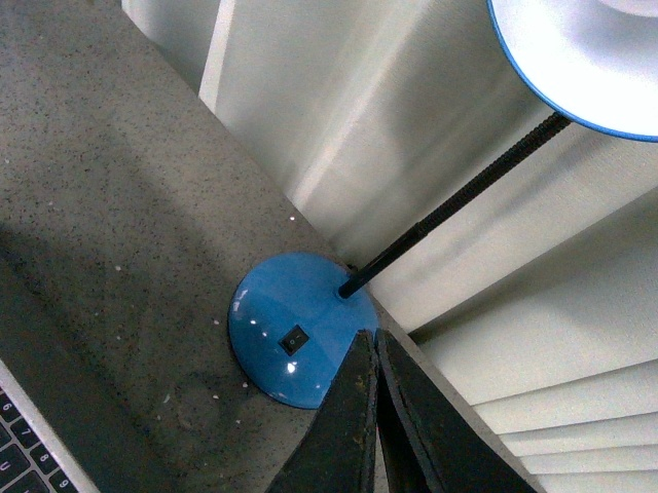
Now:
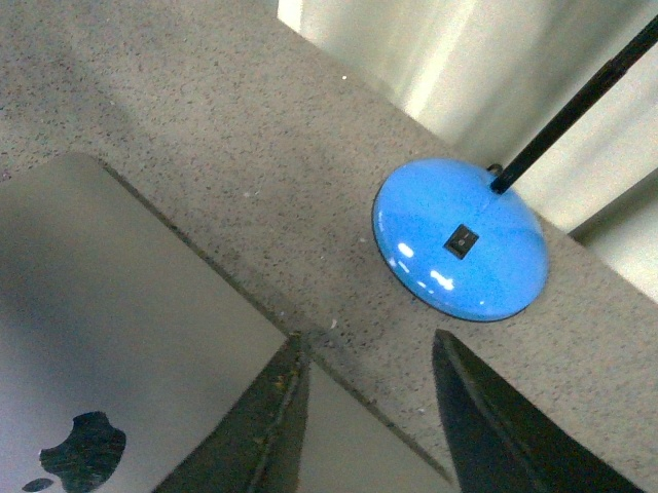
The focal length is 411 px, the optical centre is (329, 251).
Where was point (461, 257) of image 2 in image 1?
[290, 353]
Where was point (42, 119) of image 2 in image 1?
out of view
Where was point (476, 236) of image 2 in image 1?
[308, 337]
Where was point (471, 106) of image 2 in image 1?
[345, 211]
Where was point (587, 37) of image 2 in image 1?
[432, 182]
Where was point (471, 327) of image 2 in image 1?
[293, 412]
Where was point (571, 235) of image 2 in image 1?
[411, 335]
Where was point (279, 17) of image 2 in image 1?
[199, 96]
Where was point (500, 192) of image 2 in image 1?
[346, 296]
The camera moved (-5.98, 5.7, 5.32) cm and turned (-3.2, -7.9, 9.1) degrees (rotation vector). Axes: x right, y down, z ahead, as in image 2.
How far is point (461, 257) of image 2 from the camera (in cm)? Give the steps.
Same point in image 1: (290, 353)
Lens distortion: small
Without the rotation = (290, 353) rotated by (3.2, 7.9, -9.1) degrees = (361, 329)
Parallax in x = 361 - 461 = -100 px
Pixels from centre = 361 - 329 = 32 px
Depth = (focal length * move right - pixels from centre * move ahead) / parallax = (411 * (-5.98) - 32 * 5.32) / (-100) = (-2457.78 - 170.24) / (-100) = -2628.02 / (-100) = 26.3 cm
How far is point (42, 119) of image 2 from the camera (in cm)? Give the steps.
Same point in image 1: out of view, so can't triangulate
Depth by eye ~ 27.8 cm
